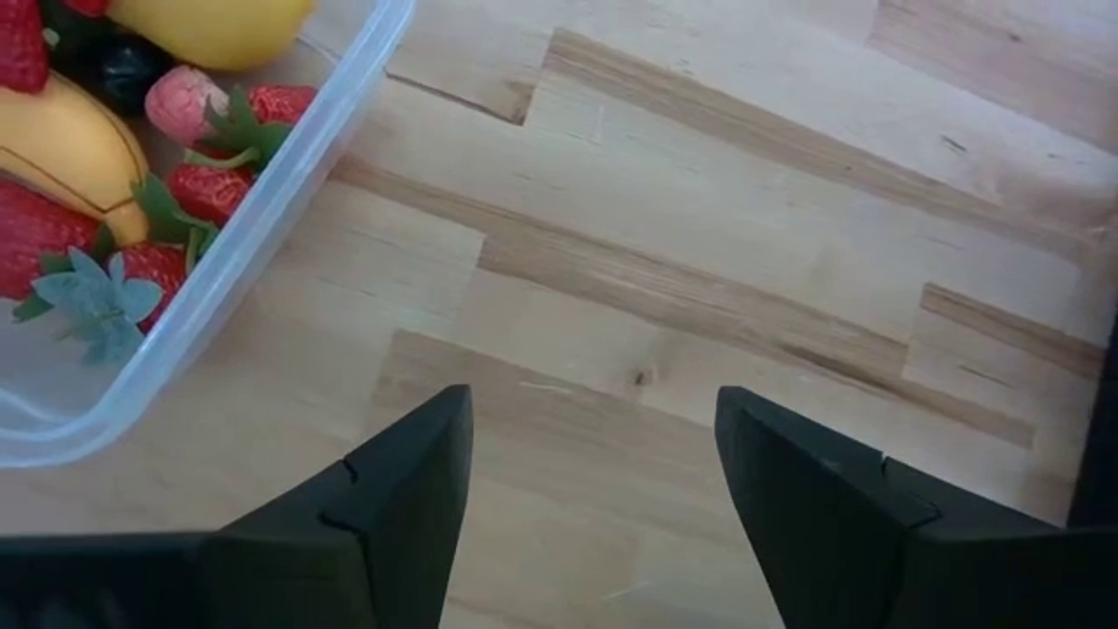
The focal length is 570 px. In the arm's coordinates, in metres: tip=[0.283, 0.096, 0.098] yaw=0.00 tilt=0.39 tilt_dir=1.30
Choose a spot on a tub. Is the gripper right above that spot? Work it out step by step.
Tub: pixel (177, 245)
Where the gripper would land: (553, 367)
Offset right in the image ≈ -0.122 m
Offset up in the image ≈ 0.041 m
Image right, in the arm's axes = (cos(yaw), sin(yaw)) = (cos(0.00), sin(0.00)) = (1.000, 0.000)
Image up, in the arm's axes = (-sin(yaw), cos(yaw)) = (0.000, 1.000)
Move = offset right × image right + offset up × image up = -0.122 × (1.000, 0.000) + 0.041 × (0.000, 1.000) = (-0.122, 0.041) m
Goal = tip + move = (0.283, 0.096) + (-0.122, 0.041) = (0.161, 0.137) m
Distance to move = √((-0.122)² + 0.041²) = 0.129 m
Lined up (within 0.02 m)? 0.129 ≥ 0.02, so no
